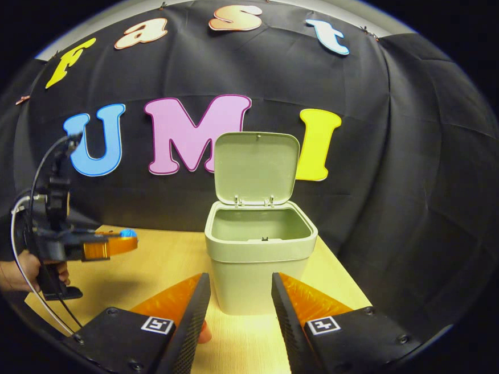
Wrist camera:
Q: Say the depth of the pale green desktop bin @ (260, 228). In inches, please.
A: roughly 20.1 inches
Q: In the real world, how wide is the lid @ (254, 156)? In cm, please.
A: roughly 19.1 centimetres
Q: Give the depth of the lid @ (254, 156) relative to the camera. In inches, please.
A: roughly 15.7 inches
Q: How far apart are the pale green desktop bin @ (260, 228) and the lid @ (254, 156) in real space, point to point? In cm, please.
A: roughly 23.3 centimetres
